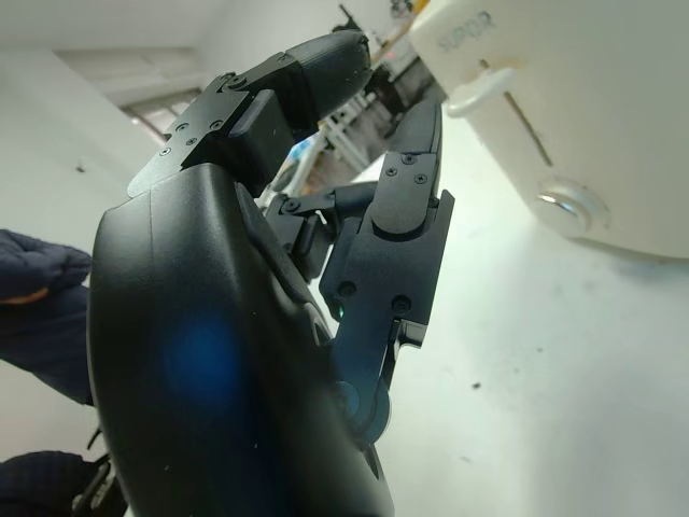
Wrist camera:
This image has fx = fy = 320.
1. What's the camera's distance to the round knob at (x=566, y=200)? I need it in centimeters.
15.7 centimeters
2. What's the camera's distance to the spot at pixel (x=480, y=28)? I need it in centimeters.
12.7 centimeters
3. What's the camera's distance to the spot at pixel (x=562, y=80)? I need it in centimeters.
12.1 centimeters
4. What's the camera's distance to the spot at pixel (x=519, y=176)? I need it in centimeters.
18.5 centimeters
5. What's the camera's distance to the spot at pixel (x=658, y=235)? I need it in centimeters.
14.2 centimeters
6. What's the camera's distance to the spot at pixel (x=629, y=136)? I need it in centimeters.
11.9 centimeters
